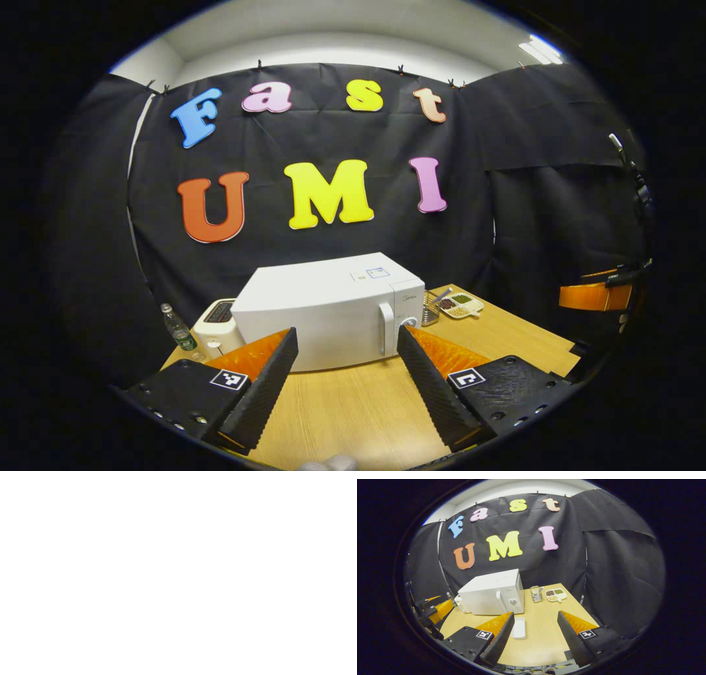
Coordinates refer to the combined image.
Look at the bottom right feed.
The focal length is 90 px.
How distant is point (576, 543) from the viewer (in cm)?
80.4

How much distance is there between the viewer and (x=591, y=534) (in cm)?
62.3

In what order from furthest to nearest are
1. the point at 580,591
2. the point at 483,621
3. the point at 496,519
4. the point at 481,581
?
1. the point at 580,591
2. the point at 496,519
3. the point at 481,581
4. the point at 483,621

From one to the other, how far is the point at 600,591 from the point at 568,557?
578 mm

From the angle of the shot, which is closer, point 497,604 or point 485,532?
point 497,604

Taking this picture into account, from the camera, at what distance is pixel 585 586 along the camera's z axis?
995 millimetres

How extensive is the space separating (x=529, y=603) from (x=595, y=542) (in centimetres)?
90.9

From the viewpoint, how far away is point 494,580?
52.8cm

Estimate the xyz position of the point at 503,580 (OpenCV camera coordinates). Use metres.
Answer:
(-0.183, 0.006, 0.503)

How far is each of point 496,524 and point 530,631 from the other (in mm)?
1113

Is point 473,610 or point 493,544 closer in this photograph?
point 473,610

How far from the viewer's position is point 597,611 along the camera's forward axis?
803 millimetres

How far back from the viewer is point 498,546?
81.0 cm

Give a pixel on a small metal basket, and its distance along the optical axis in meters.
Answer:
(536, 593), 0.641 meters

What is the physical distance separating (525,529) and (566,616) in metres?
0.94

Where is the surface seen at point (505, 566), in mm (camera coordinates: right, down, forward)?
(-302, -162, 891)

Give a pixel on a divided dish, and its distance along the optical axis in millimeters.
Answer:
(555, 594), 675 millimeters

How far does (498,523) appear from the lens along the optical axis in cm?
70.1

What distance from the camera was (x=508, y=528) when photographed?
0.74m
